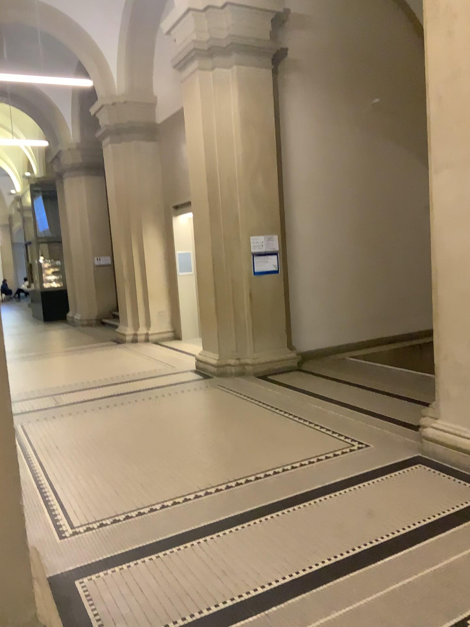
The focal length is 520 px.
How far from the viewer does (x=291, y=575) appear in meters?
2.50

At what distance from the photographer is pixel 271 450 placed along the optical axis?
13.5 feet

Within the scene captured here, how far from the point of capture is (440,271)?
12.2ft

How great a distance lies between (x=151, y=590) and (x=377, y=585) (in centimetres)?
104

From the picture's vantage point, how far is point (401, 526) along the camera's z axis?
9.37ft

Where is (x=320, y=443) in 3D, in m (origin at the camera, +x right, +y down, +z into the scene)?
(0.70, 1.10, 4.20)

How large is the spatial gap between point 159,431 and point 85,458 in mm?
724

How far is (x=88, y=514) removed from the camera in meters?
3.24

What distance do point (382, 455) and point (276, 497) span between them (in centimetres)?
99

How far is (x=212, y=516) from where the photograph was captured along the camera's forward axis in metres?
3.14

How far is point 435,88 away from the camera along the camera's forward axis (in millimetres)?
3570

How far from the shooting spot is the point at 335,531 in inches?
113

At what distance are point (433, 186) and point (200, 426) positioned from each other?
2.78m

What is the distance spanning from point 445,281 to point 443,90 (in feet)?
4.20

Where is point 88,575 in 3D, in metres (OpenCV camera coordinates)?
(-0.73, 1.35, 2.61)

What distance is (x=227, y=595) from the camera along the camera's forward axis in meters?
2.37

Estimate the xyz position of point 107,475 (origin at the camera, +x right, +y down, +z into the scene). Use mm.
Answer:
(-925, 1235, 3826)
